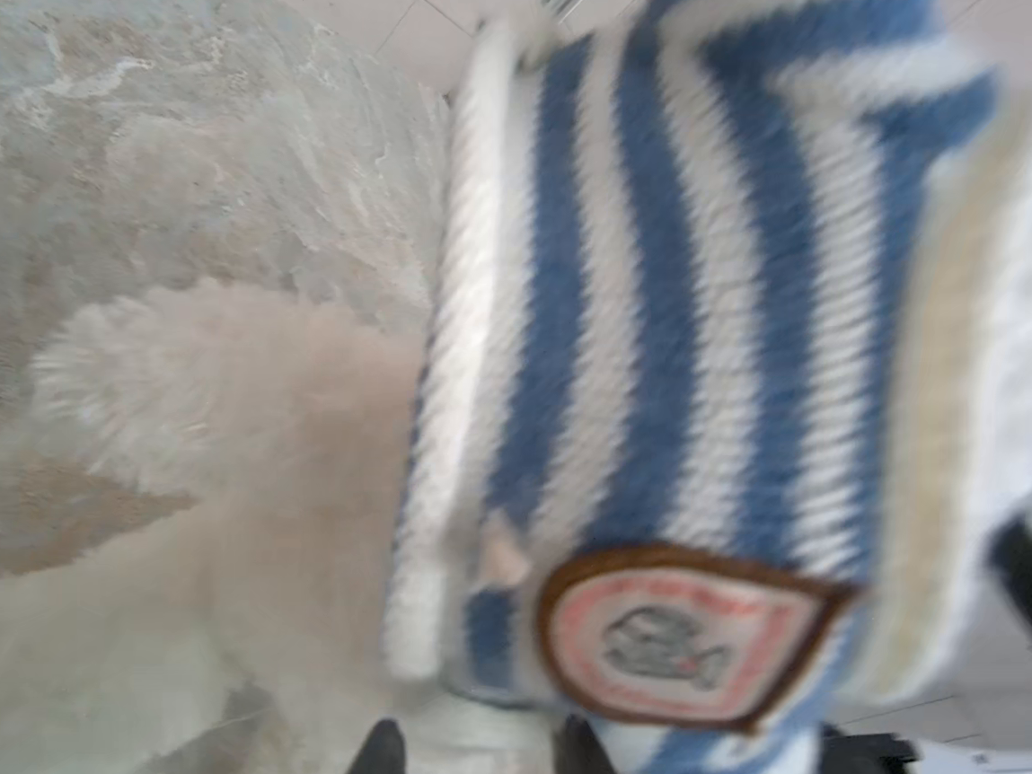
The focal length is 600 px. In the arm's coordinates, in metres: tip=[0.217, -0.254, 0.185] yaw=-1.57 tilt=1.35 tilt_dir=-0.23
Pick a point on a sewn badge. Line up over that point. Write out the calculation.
Sewn badge: pixel (726, 644)
Going straight down, the gripper lands at: (472, 752)
Error right in the picture: about 0.001 m
Error up in the picture: about 0.002 m
Picture right, in the arm's axes = (cos(yaw), sin(yaw)) = (cos(-1.57), sin(-1.57)) = (0.001, -1.000)
Picture up, in the arm's axes = (-sin(yaw), cos(yaw)) = (1.000, 0.001)
Move = error right * picture right + error up * picture up = 0.001 * (0.001, -1.000) + 0.002 * (1.000, 0.001) = (0.002, -0.001) m
New position = tip + move = (0.217, -0.254) + (0.002, -0.001) = (0.219, -0.255) m
Length of the move = sqrt(0.002^2 + (-0.001)^2) = 0.002 m
Lined up before moving (within 0.02 m)? 0.002 < 0.02, so yes
